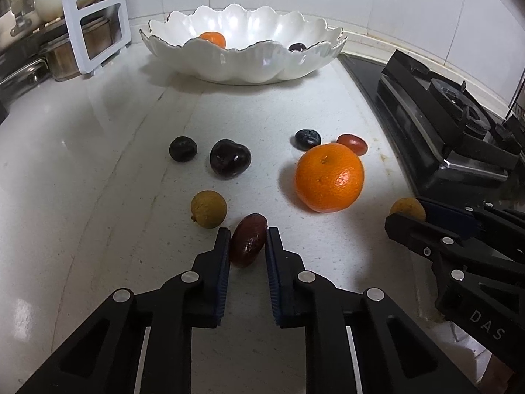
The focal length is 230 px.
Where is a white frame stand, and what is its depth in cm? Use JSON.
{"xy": [85, 67], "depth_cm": 27.7}
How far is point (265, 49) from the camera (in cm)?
18.0
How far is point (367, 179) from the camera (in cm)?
17.0
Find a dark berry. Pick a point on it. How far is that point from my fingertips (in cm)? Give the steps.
Where the fingertips would meet: pixel (246, 234), depth ≈ 13.1 cm
Dark berry: pixel (183, 147), depth ≈ 17.0 cm
Ahead = object depth - fingertip depth = 17.0 - 13.1 = 3.9 cm
Right of the fingertips ≈ -4.9 cm
Down from the fingertips ≈ -5.6 cm
Distance = √(ahead² + right² + down²) = √(3.9² + (-4.9)² + (-5.6)²) = 8.4 cm
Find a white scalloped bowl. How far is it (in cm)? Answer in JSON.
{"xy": [255, 56], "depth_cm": 18.8}
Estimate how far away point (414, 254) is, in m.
0.125
